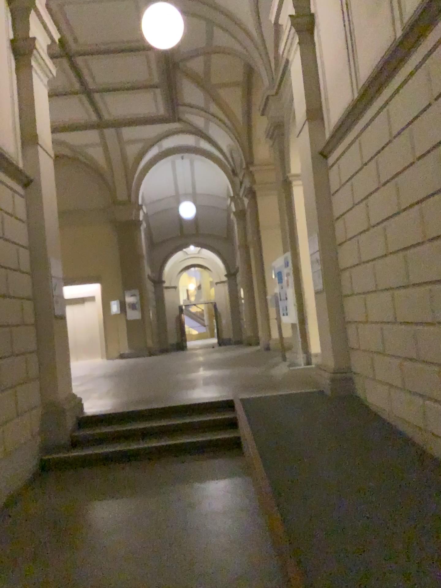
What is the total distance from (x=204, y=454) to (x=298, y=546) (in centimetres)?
219

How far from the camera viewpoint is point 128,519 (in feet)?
11.1

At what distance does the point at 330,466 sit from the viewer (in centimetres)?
342

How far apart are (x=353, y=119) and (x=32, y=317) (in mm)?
3686

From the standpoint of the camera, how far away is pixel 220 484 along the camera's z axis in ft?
12.6

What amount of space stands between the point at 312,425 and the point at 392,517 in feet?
5.38

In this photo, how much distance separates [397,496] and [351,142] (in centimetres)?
322

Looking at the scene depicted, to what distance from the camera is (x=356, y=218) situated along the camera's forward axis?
480 centimetres

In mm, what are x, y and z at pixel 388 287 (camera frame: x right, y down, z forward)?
(1436, -4, 4176)

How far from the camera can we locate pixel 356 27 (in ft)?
14.4

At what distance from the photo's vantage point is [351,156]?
4770 mm

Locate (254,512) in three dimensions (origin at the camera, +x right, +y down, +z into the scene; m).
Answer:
(0.23, 1.49, 3.25)

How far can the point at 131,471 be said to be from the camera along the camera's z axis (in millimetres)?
4441

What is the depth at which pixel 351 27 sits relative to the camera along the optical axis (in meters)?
4.49

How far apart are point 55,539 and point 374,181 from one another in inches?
144

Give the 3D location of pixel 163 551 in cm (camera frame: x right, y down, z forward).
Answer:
(-33, 154, 287)

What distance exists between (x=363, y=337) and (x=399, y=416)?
107 centimetres

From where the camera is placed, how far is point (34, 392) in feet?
15.8
